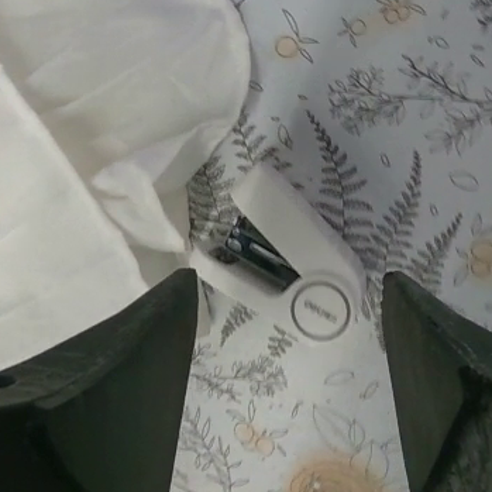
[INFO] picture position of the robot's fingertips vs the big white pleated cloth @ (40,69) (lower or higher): lower
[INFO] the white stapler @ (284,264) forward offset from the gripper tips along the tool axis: 3 centimetres
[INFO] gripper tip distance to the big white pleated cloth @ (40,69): 13 centimetres
